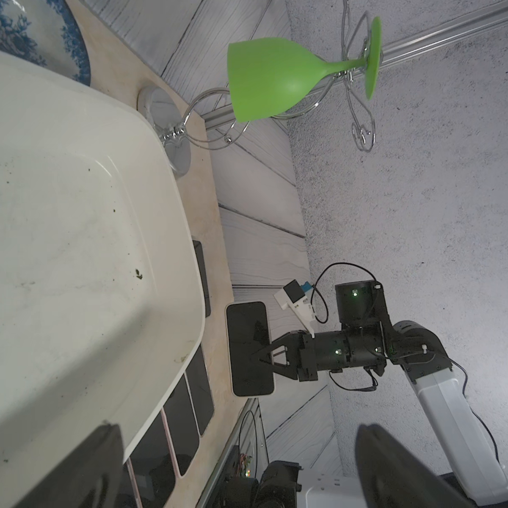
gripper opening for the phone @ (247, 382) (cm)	6.4
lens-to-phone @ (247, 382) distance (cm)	46.5
